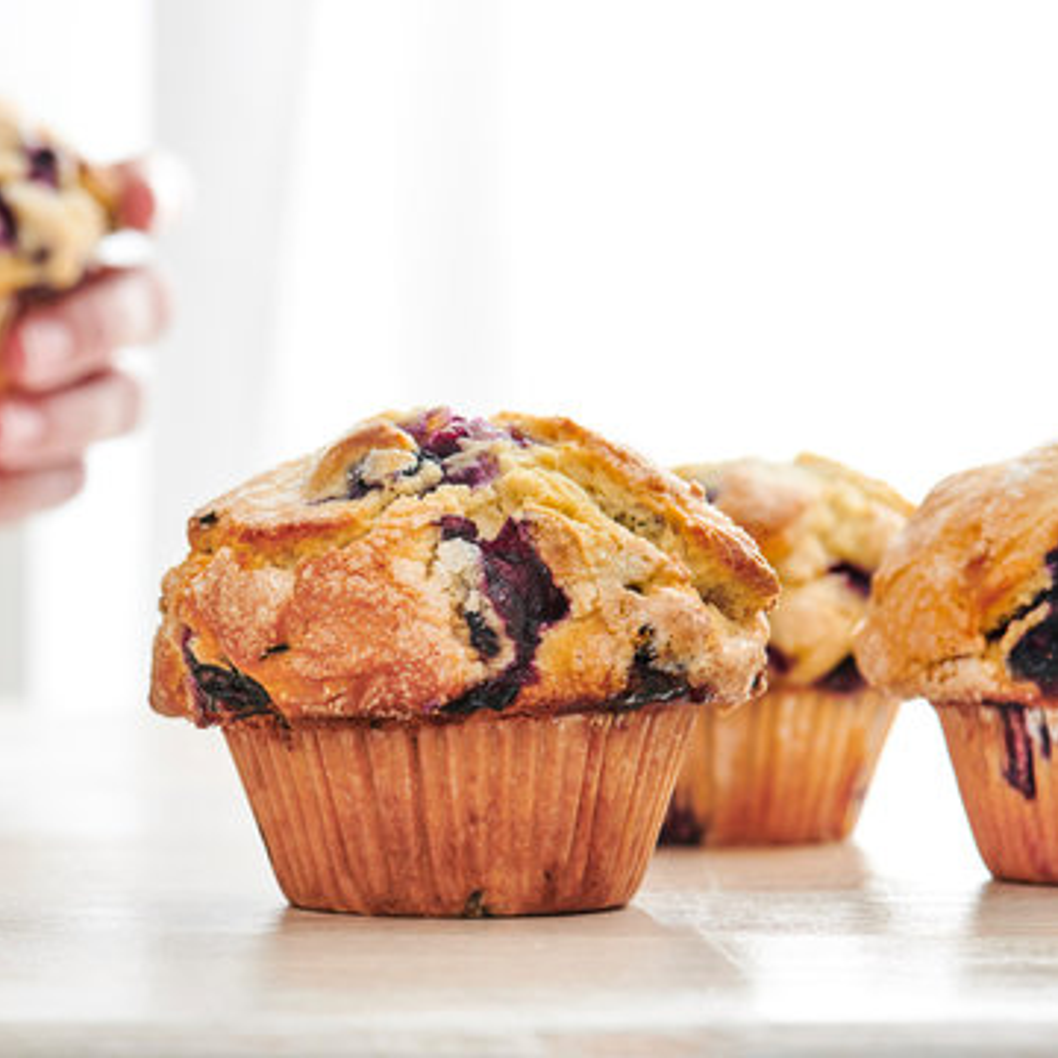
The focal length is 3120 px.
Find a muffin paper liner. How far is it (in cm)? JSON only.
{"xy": [459, 809], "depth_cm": 44.5}
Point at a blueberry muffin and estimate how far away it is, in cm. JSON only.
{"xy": [462, 656], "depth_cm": 43.1}
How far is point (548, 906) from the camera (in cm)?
44.9
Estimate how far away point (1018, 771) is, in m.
0.475
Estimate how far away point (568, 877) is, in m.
0.450
